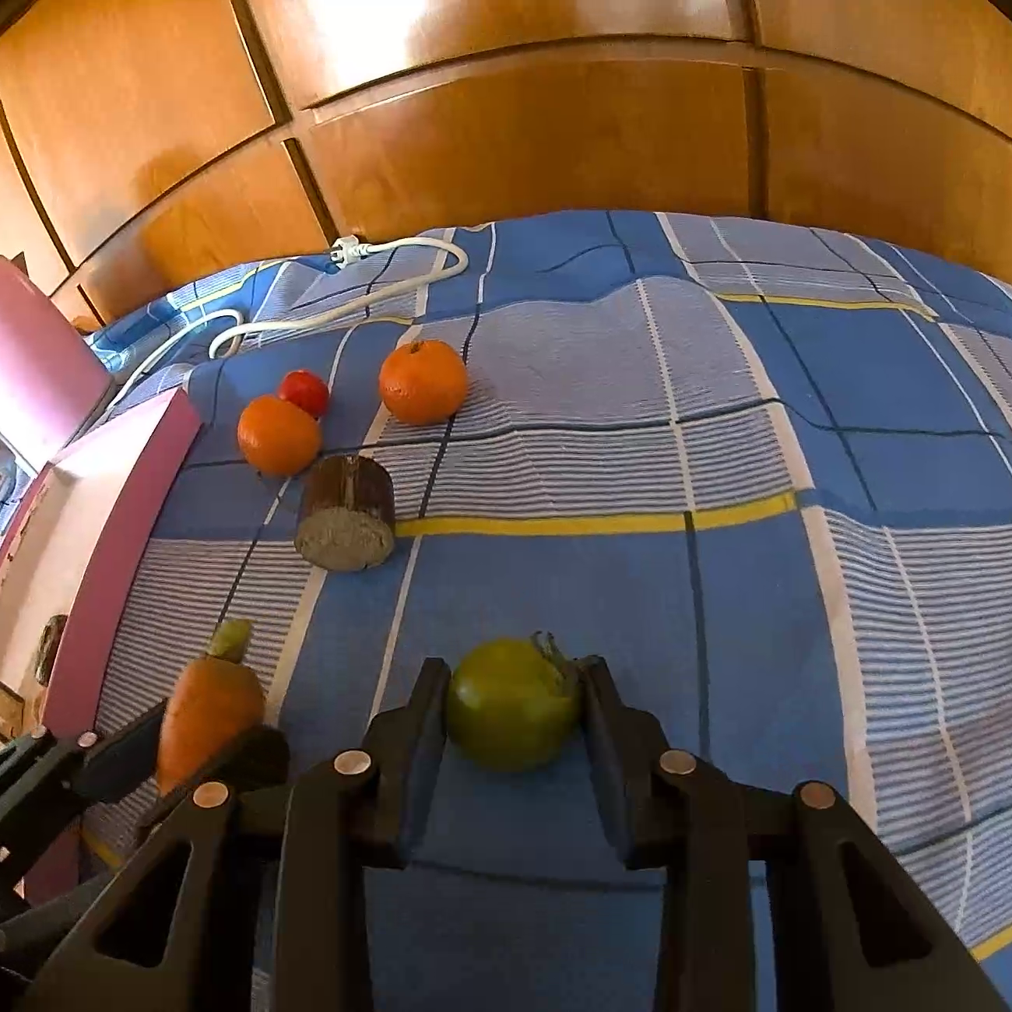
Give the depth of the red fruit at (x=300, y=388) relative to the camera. 20 cm.
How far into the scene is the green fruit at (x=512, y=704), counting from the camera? 10 cm.
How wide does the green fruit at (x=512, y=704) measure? 3 cm.
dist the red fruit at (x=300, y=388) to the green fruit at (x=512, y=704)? 18 cm.
